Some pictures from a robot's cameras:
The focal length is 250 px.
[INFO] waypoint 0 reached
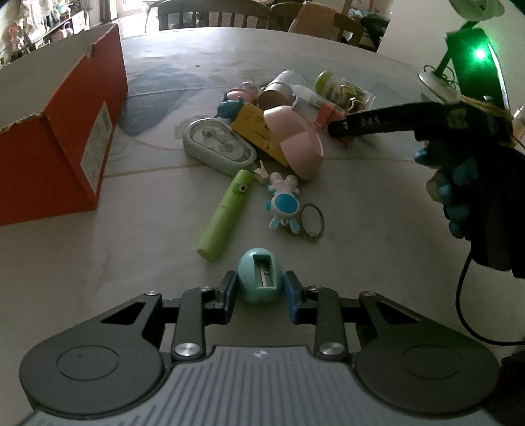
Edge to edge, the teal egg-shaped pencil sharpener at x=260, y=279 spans 26 mm.
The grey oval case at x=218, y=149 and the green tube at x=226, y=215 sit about 73 mm from each other.
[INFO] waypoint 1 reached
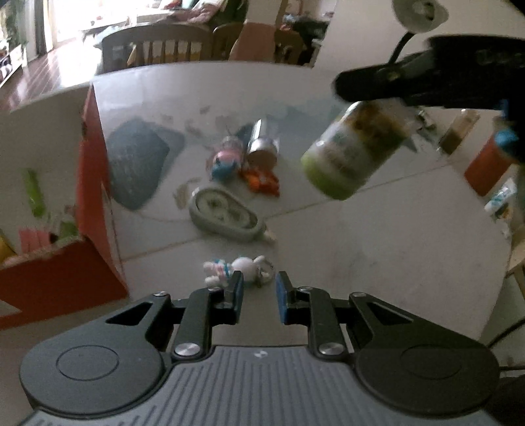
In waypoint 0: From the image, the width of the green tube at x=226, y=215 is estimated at 20 mm.
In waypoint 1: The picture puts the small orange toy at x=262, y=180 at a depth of 291 mm.
